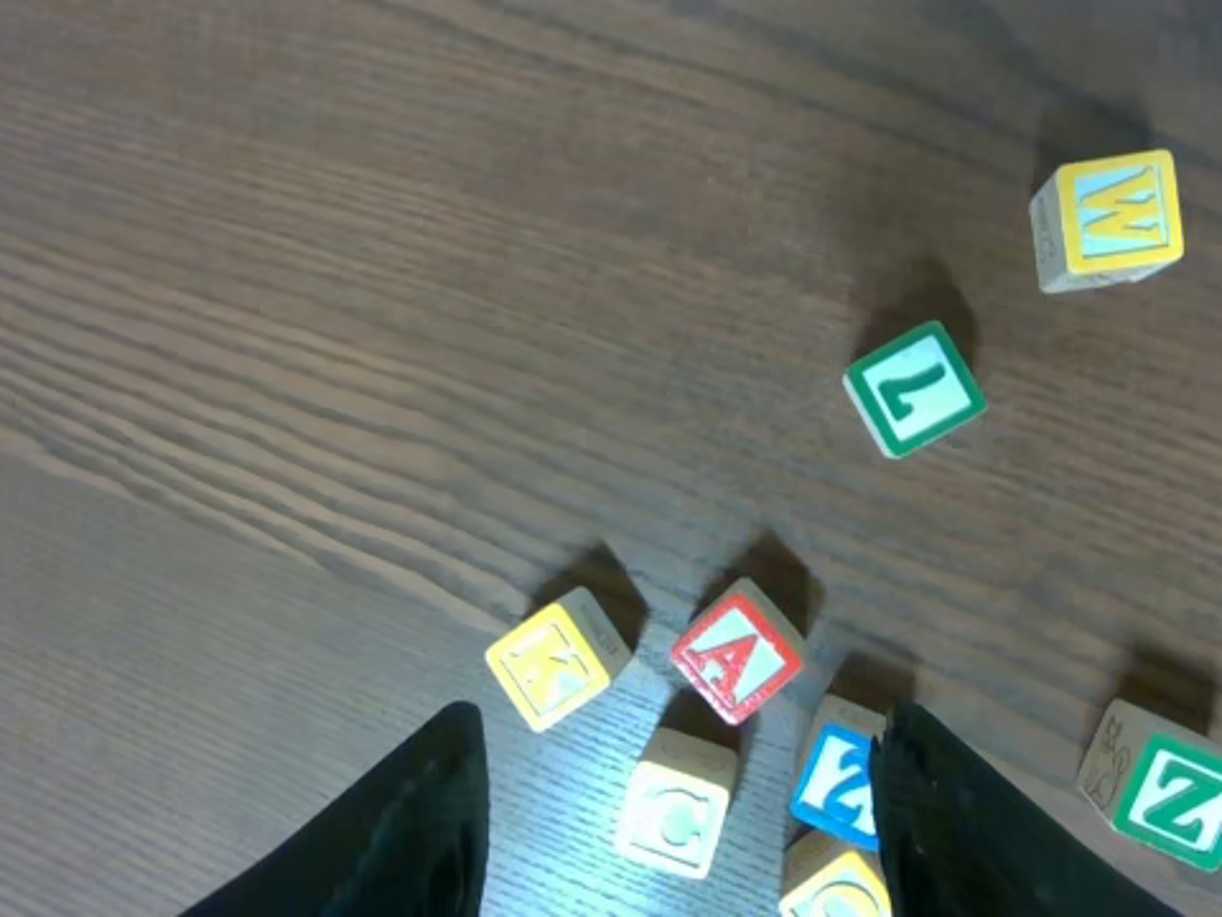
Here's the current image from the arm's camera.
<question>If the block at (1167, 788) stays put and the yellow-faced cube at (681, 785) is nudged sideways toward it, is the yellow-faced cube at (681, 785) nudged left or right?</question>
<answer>right</answer>
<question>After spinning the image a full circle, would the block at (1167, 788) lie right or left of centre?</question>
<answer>right</answer>
